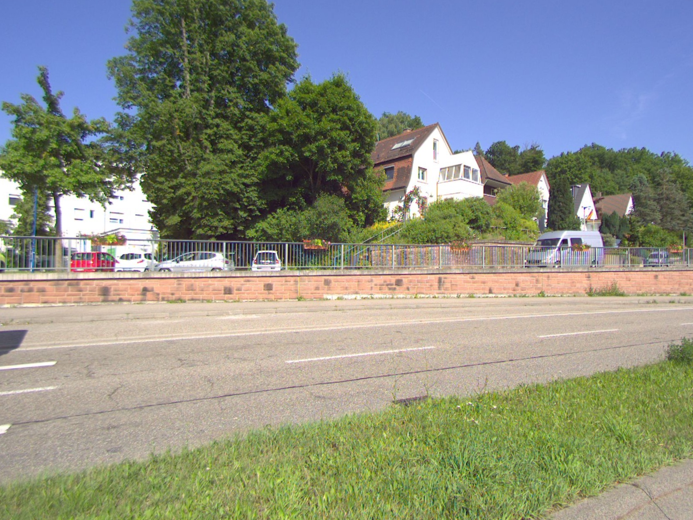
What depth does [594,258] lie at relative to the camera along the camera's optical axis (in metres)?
22.1

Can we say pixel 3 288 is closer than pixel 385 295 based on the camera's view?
Yes

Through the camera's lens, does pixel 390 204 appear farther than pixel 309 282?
Yes

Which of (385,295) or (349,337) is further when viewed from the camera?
(385,295)

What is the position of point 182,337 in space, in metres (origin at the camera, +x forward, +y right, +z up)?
(8.47, -3.20, -1.45)

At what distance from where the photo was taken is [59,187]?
45.7 feet

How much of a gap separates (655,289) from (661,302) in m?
6.80

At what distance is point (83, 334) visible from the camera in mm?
8217

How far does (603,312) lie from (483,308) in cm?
380

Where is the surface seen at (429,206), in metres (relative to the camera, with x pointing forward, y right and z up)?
(27.40, 5.30, 3.29)

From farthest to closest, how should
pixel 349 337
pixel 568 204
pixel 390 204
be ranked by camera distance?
1. pixel 568 204
2. pixel 390 204
3. pixel 349 337

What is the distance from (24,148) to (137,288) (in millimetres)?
5219

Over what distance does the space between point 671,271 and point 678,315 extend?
42.0 feet

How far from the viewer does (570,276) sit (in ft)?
69.8

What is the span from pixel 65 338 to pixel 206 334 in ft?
8.20

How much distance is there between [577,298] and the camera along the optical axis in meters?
17.8

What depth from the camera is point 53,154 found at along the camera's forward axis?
45.9 feet

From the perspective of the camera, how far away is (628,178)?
233ft

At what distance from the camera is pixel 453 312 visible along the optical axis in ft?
42.4

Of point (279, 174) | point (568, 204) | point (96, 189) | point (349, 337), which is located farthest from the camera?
point (568, 204)

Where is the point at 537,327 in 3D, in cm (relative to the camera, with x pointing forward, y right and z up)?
(1017, 453, -155)

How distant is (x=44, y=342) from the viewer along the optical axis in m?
7.73

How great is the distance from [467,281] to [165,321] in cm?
1334
